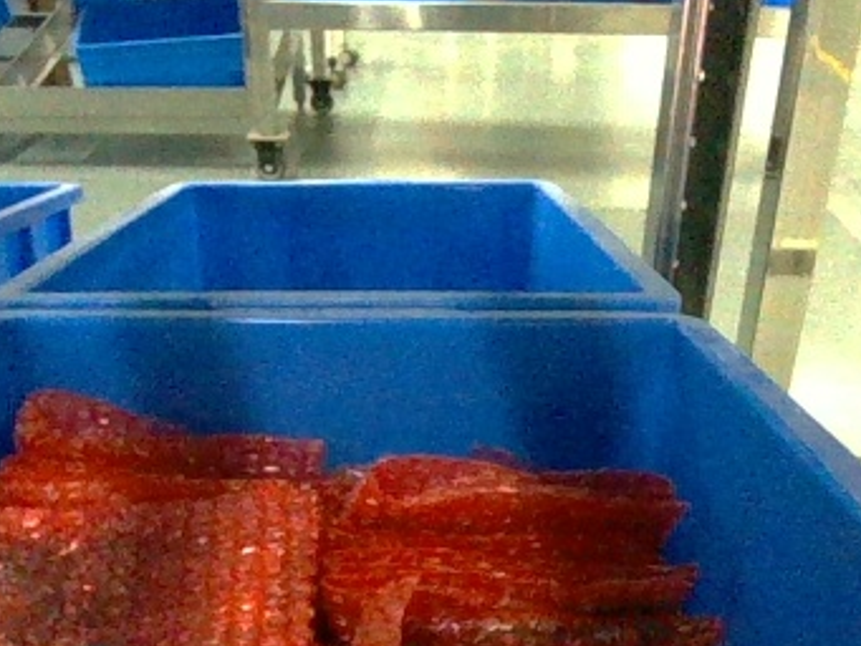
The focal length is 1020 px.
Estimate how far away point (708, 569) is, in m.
0.397
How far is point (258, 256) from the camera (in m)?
0.941
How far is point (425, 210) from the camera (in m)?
0.928
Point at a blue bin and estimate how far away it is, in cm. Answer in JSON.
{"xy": [268, 248], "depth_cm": 93.7}
